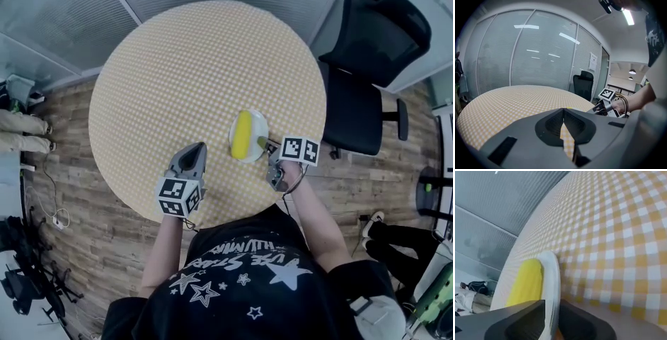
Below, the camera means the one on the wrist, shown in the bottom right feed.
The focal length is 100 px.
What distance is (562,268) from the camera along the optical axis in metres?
0.145

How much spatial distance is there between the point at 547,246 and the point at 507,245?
3.543 feet

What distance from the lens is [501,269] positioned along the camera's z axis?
162.0 centimetres

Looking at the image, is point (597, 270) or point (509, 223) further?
point (509, 223)

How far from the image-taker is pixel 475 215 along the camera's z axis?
70.8 centimetres

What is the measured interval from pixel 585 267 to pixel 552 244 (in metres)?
0.110

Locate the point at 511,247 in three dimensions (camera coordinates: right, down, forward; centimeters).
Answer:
(-63.0, -10.1, 112.6)

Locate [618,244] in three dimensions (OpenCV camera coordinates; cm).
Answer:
(5.8, -1.1, 9.1)

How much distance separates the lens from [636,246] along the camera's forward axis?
0.076 meters

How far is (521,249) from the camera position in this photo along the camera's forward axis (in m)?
0.427

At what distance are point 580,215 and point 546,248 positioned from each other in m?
0.104

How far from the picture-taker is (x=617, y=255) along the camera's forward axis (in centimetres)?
8.8

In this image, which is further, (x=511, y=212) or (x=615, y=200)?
(x=511, y=212)

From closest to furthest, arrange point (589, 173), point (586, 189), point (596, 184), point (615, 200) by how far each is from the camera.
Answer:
1. point (615, 200)
2. point (596, 184)
3. point (586, 189)
4. point (589, 173)

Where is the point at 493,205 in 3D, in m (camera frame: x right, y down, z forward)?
(-0.578, -0.437, 0.670)

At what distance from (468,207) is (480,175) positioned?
0.369m

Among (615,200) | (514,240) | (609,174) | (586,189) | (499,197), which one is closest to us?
(615,200)

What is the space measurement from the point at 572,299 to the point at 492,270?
6.871 feet

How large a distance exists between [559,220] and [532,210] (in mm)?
644

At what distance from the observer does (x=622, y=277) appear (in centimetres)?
7.6

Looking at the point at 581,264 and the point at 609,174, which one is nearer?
the point at 581,264

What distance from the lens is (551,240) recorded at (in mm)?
217

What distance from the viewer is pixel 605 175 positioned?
0.152 m
